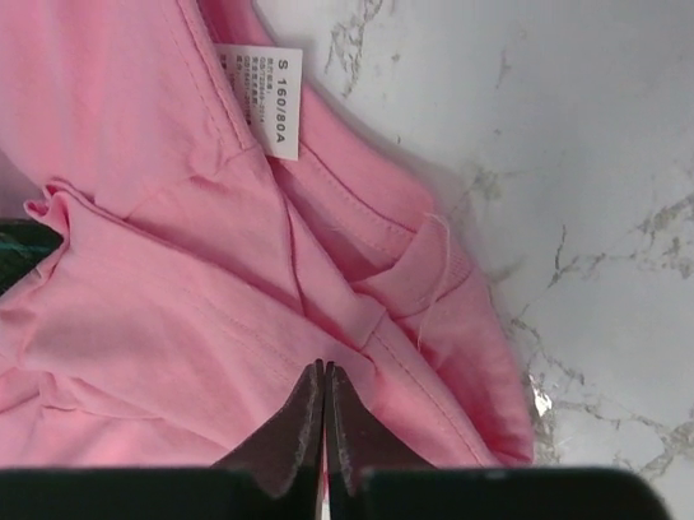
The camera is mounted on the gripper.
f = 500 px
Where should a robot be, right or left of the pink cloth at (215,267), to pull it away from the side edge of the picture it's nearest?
right
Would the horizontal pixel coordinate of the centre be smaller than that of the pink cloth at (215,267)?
no
